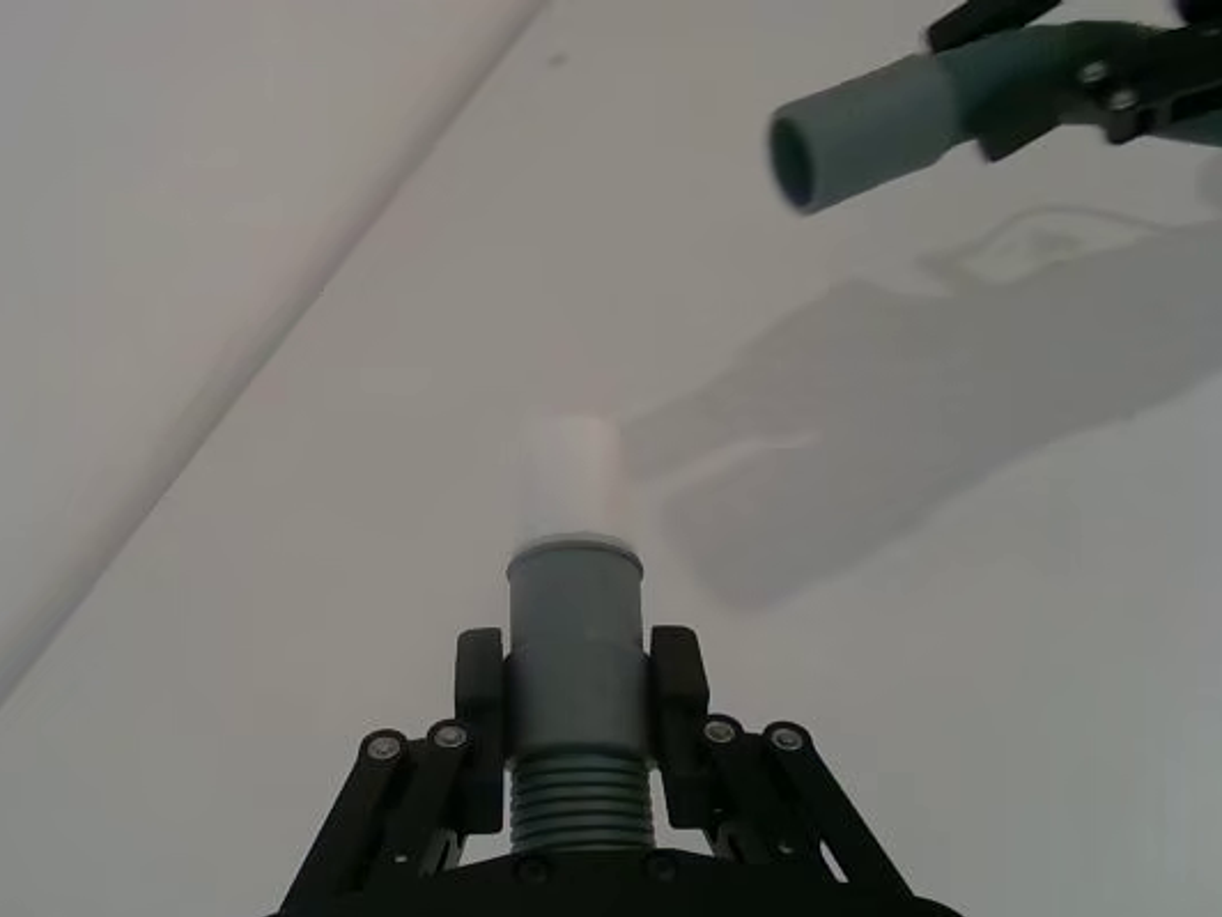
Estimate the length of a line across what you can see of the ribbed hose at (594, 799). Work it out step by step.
True span ≈ 2.3 cm
Edges: (512, 801), (648, 798)
Span in the image = √((648 - 512)² + (801 - 798)²) = 136 px
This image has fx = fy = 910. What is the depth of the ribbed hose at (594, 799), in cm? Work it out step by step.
Distance from the camera = focal length · true span / span in the image = 910 · 2.3 / 136 = 15.4 cm
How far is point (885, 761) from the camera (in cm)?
24.1
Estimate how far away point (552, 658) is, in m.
0.159
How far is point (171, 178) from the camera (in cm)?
37.3
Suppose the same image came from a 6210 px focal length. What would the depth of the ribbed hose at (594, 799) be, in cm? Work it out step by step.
Distance from the camera = focal length · true span / span in the image = 6210 · 2.3 / 136 = 105.0 cm
